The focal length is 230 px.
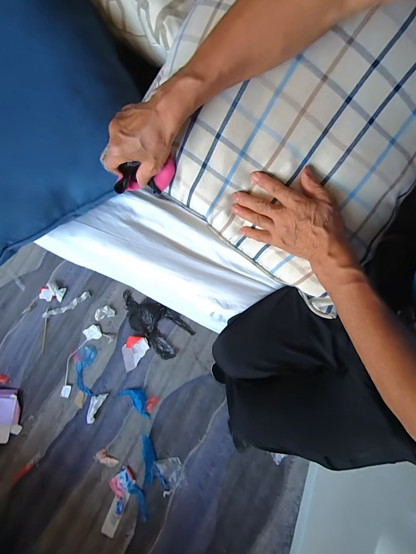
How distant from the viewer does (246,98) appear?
1.035 feet

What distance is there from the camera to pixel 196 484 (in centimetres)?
77.9

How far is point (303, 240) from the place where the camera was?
1.060 feet

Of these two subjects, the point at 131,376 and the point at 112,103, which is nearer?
the point at 112,103

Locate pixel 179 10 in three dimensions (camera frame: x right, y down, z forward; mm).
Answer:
(-45, -426, 371)

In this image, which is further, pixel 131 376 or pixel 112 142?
pixel 131 376

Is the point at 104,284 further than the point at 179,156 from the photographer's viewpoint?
Yes

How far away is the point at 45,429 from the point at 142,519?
45.2 centimetres

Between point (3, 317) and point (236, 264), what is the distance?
1008mm

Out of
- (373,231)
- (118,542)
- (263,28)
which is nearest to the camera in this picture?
(263,28)

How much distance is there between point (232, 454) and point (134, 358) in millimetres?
492

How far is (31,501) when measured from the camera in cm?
78.4

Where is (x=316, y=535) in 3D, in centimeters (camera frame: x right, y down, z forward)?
(36.3, 86.6, 77.7)

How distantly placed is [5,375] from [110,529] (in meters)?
0.64

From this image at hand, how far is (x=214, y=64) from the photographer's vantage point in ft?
0.81

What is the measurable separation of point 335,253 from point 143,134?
11.31 inches

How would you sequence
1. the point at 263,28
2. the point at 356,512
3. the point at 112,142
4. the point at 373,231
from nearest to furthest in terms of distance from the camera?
the point at 263,28 → the point at 112,142 → the point at 373,231 → the point at 356,512

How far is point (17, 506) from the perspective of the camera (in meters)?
0.78

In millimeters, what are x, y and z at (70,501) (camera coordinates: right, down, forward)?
(-465, 760, 784)

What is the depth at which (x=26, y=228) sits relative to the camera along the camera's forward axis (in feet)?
1.42

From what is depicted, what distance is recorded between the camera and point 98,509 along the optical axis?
778 mm

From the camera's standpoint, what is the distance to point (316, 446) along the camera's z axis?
0.41 m

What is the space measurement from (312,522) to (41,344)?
1178 millimetres
